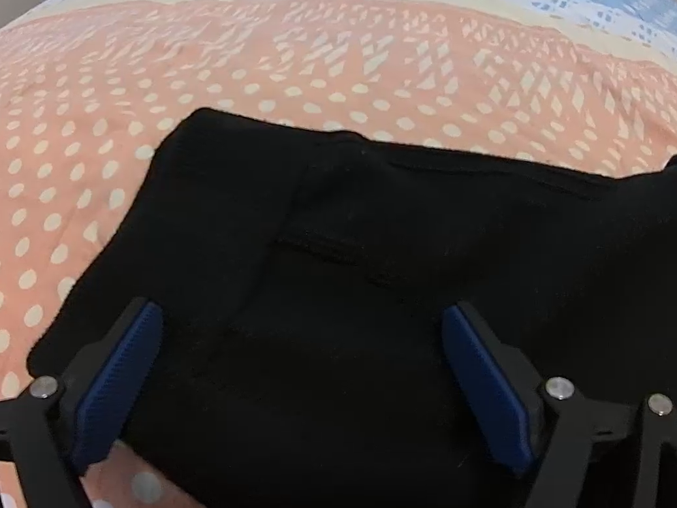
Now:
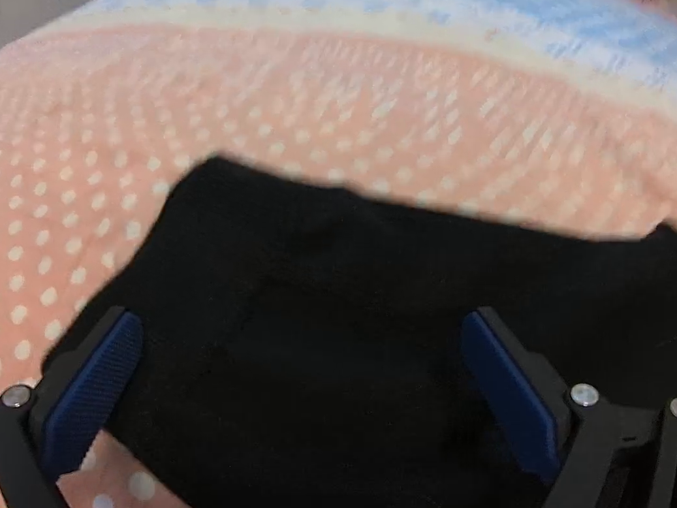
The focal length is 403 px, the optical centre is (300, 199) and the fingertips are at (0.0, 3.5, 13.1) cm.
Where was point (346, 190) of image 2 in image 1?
[348, 136]
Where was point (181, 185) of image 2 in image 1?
[167, 144]
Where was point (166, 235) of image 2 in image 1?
[155, 201]
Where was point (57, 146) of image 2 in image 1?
[31, 122]
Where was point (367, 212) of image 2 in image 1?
[376, 158]
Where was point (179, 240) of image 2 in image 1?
[170, 205]
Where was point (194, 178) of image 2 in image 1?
[180, 134]
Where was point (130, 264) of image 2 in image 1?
[116, 236]
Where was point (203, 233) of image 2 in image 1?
[194, 189]
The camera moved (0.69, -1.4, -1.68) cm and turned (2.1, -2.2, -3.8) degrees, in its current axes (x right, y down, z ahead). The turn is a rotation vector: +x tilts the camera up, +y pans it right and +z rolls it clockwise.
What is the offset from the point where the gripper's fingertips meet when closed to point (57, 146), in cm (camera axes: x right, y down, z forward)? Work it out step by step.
In image 1: (31, 122)
Lens distortion: too large to triangulate
Depth by eye ≈ 22.4 cm
Right of the camera ≈ -15.8 cm
Down from the camera ≈ -3.4 cm
Offset = (right, down, depth) − fingertips = (-15.8, -3.4, 22.4) − (0.0, 3.5, 13.1) = (-15.8, -6.9, 9.3) cm
Between the fingers? no
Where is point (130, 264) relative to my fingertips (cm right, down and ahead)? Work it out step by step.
In image 1: (116, 236)
Lens distortion: too large to triangulate
Depth by eye ≈ 14.6 cm
Right of the camera ≈ -6.6 cm
Down from the camera ≈ 2.5 cm
Offset = (right, down, depth) − fingertips = (-6.6, 2.5, 14.6) − (0.0, 3.5, 13.1) = (-6.6, -1.0, 1.5) cm
Between the fingers? no
